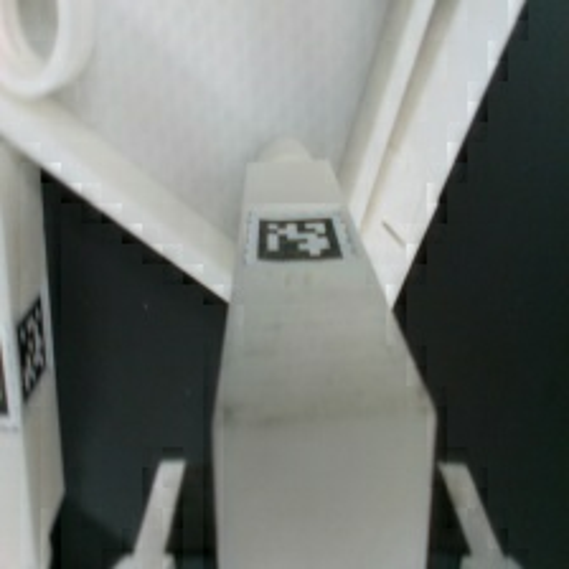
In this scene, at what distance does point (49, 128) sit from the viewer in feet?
0.493

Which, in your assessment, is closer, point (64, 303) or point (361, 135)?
point (361, 135)

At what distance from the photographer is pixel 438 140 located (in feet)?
0.512

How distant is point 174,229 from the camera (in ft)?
0.519

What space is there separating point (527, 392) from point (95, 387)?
0.222 meters

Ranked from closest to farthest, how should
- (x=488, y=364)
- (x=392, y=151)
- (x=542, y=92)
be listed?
1. (x=392, y=151)
2. (x=542, y=92)
3. (x=488, y=364)

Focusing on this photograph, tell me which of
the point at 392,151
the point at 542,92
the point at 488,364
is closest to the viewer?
the point at 392,151

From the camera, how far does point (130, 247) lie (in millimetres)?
184

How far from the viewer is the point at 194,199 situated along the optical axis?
0.591 feet

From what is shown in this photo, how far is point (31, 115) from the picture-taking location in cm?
14.8

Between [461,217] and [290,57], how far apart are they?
0.092m

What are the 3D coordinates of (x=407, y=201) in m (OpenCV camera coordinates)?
(0.048, -0.018, 0.160)

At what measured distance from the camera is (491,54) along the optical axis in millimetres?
151

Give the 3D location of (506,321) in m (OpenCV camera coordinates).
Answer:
(0.111, 0.012, 0.205)

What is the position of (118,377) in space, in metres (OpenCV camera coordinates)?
(-0.083, 0.027, 0.196)

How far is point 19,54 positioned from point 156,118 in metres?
0.051

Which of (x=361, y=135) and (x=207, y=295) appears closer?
(x=361, y=135)

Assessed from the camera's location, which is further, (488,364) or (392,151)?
(488,364)

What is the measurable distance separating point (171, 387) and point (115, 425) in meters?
0.030

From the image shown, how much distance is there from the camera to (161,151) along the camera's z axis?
17.5 cm

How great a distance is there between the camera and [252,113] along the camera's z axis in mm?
175

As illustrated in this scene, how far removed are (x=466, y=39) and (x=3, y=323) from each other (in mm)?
187
